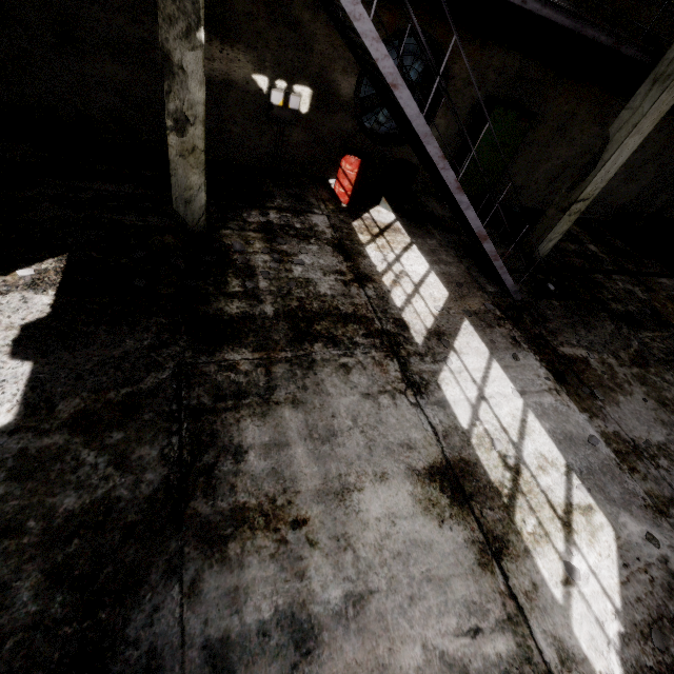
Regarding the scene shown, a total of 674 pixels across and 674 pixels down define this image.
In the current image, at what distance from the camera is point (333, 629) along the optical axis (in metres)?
2.67

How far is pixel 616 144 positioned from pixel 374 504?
815 centimetres

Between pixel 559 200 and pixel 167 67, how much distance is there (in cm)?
799

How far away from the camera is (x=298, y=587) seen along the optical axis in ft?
9.16

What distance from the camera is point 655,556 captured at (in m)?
3.86

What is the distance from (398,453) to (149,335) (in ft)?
10.7

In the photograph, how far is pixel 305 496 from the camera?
3.28m

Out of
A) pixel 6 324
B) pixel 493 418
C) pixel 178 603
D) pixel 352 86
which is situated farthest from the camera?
pixel 352 86

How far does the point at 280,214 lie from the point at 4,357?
479cm

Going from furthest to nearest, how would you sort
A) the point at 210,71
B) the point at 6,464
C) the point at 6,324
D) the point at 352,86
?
the point at 352,86, the point at 210,71, the point at 6,324, the point at 6,464

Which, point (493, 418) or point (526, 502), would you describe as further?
point (493, 418)

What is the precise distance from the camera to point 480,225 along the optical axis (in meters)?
5.11

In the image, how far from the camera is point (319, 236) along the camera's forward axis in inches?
257

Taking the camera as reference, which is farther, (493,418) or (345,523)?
(493,418)

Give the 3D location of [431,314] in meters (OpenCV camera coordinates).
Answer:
(1.63, -0.39, 5.82)

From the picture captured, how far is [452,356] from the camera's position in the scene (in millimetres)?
5230

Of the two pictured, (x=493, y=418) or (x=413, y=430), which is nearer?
(x=413, y=430)

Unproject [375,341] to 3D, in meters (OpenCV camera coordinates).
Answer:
(0.57, 0.07, 4.99)

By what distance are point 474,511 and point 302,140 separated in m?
7.91

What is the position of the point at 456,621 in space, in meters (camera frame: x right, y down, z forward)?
(1.04, 2.47, 2.93)

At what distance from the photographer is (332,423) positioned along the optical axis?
12.8 feet

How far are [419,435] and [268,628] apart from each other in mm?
2395

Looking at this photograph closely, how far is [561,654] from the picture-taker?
9.75ft
